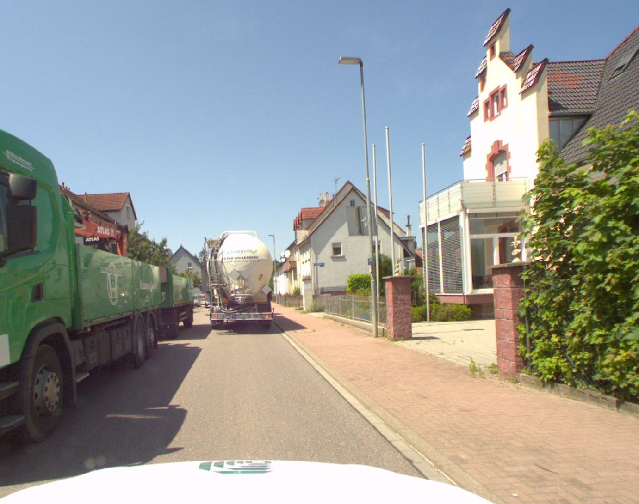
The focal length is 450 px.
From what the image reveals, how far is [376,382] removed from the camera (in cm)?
725

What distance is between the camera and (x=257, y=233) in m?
17.0

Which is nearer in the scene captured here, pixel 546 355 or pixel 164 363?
pixel 546 355

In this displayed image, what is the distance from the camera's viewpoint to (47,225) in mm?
4084

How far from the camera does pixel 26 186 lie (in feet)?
13.6

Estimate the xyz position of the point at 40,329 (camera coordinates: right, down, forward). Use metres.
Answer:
(-2.96, 0.80, 4.22)

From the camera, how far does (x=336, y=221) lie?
46.6 meters

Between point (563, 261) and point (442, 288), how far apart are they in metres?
14.7

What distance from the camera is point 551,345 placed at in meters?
6.66

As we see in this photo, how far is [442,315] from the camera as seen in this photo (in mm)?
18818

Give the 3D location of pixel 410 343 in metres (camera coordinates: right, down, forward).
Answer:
(2.15, 2.34, 12.04)

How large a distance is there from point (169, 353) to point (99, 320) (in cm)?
498

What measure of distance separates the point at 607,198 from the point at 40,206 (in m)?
6.06

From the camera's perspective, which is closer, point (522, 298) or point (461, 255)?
point (522, 298)

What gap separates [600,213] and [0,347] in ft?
21.2

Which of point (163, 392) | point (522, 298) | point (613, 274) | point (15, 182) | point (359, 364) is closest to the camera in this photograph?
point (15, 182)

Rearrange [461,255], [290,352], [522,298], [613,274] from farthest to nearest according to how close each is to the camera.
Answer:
1. [461,255]
2. [290,352]
3. [522,298]
4. [613,274]

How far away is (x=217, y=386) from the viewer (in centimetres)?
690

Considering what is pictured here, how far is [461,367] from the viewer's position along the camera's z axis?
8.55m

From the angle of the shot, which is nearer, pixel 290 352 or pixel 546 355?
pixel 546 355

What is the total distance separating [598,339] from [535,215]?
6.68ft

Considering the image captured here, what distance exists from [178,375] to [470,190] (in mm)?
15381

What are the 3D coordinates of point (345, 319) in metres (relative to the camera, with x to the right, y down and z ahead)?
(0.85, 2.72, 18.49)
